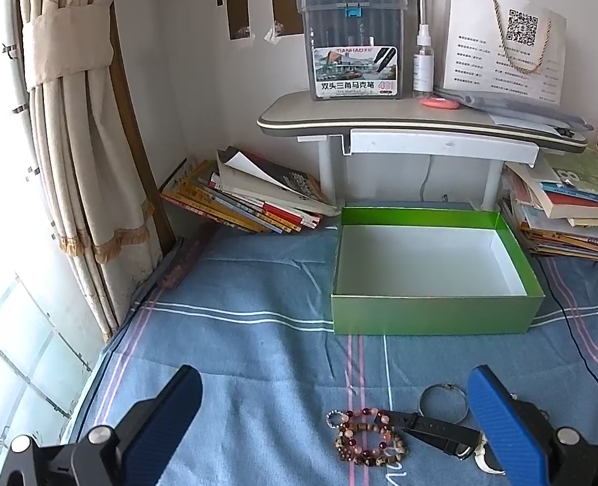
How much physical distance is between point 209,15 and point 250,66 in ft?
0.484

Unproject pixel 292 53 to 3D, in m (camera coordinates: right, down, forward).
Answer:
(-0.021, -0.366, 0.551)

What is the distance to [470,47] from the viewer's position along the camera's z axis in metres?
0.400

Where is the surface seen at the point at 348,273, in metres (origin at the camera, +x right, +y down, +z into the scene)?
(0.075, 0.047, 0.493)

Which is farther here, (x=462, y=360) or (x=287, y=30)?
(x=287, y=30)

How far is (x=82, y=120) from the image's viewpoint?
32.9 cm

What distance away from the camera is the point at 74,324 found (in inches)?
17.97

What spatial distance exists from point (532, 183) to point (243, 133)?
56.8 centimetres

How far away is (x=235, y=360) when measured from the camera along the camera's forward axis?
15.61 inches

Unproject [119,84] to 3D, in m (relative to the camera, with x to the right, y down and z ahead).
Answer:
(-0.280, -0.248, 0.405)

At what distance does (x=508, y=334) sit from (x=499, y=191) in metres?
0.348

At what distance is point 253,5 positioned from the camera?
49.7 cm

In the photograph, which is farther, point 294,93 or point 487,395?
point 294,93

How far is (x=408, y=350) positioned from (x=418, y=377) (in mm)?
42

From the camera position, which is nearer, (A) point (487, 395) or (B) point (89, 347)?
(A) point (487, 395)

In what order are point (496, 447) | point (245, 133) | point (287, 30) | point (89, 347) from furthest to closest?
1. point (245, 133)
2. point (287, 30)
3. point (89, 347)
4. point (496, 447)

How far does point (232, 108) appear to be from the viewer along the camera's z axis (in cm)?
63.0

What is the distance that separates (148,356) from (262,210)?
1.038 ft

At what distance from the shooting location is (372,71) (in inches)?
16.81

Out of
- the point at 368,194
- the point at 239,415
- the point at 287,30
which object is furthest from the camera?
the point at 368,194

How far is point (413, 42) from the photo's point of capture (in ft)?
1.415

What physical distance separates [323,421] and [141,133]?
0.533 meters

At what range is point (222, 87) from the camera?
60.5cm
